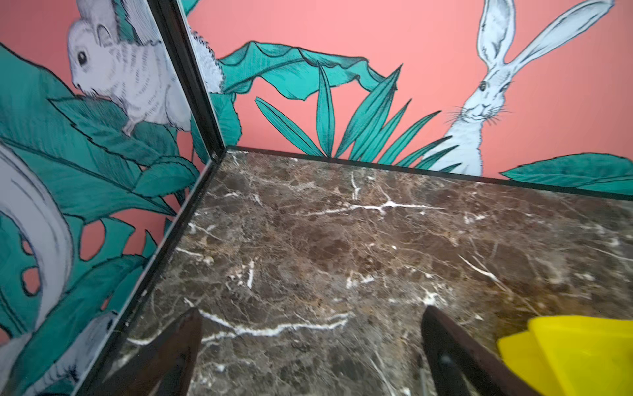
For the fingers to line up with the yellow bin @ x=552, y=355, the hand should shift 0.24 meters to the right.
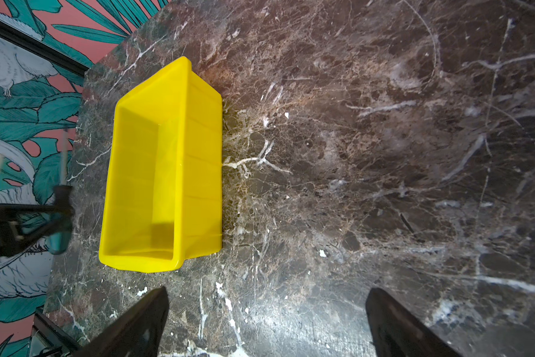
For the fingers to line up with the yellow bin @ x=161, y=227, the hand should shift 0.17 meters to the left.
